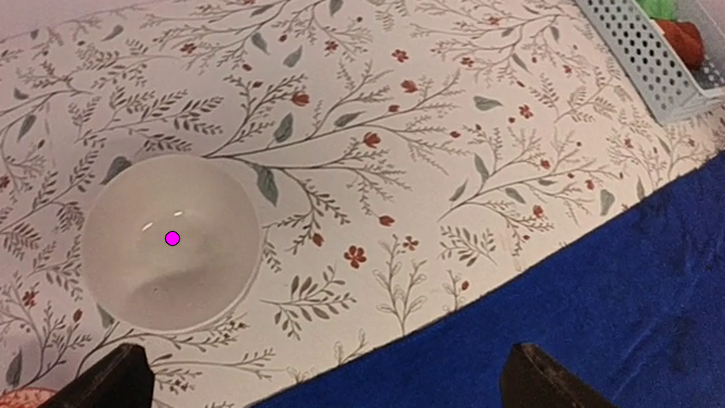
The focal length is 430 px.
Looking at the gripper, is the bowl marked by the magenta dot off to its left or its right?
left
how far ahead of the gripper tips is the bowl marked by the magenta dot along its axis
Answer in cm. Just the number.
18.2
